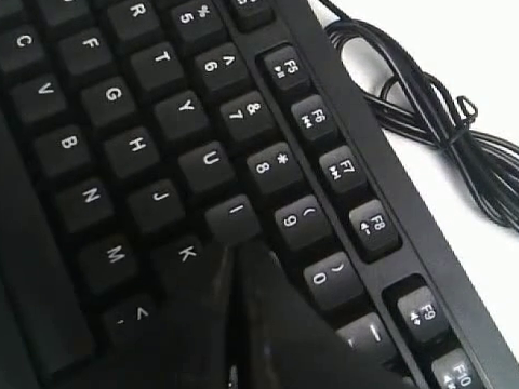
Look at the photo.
Q: With 0.1 m more along my pointing direction, would I still be short of the keyboard at (90, 117)? Write 1 for yes and 0 for no.
A: 0
Q: Does the keyboard at (90, 117) lie left or right of the jaws?
A: left
Q: From the wrist camera's point of view, how high or low is the keyboard at (90, 117) relative to the gripper's aim, in metres?
A: 0.028 m up
